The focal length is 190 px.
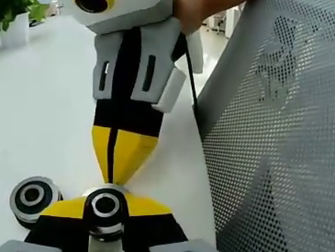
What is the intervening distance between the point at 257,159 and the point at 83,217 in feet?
0.49

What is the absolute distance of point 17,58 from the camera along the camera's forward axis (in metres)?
0.41

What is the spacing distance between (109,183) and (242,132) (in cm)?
13.6

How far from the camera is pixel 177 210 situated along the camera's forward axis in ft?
0.48

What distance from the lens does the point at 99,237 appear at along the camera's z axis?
0.369 feet

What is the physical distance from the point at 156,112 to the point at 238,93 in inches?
4.85

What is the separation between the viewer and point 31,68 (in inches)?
13.68

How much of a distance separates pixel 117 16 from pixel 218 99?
15.9 centimetres

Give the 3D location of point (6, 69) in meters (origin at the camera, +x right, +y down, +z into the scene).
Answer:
(-0.391, -0.138, 0.346)

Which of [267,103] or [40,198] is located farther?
[267,103]

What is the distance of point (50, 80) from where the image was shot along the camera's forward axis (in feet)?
0.99

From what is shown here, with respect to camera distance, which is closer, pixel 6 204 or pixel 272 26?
pixel 6 204

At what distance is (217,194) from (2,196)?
0.664 feet

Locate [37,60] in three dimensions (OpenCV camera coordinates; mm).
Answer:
(-324, -167, 392)

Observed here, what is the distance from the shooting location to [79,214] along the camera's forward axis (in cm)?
8.2

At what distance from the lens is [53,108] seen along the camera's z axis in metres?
0.23

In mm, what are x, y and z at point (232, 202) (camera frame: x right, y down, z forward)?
(62, 68, 161)

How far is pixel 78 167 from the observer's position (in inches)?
6.48

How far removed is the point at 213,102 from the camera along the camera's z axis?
0.802 feet

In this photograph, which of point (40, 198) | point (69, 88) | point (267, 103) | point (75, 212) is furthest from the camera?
point (69, 88)

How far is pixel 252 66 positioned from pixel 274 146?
9.3 cm

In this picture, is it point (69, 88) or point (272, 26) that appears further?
point (69, 88)

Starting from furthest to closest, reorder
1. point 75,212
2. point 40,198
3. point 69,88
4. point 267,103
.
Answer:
point 69,88 → point 267,103 → point 40,198 → point 75,212
